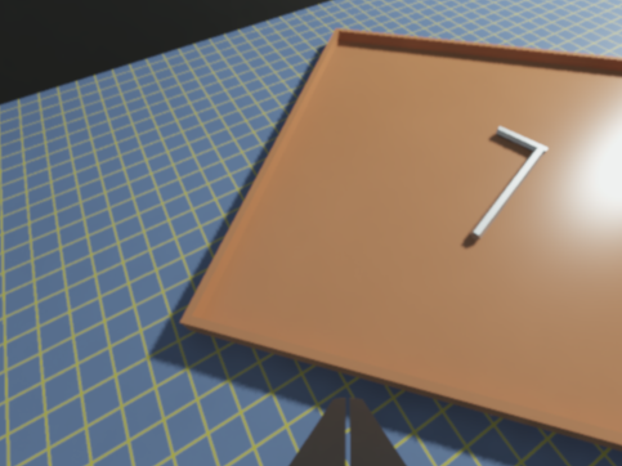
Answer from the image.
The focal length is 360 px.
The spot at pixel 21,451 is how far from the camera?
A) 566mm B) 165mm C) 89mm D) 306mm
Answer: B
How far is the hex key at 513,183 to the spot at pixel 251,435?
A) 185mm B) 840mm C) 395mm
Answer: A
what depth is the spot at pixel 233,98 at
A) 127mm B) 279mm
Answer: B
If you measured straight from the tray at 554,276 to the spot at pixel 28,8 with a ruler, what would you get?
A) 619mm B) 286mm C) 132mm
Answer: A
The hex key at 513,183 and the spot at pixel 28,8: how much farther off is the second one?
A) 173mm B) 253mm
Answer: B
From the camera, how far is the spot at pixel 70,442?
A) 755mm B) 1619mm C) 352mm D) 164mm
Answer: D
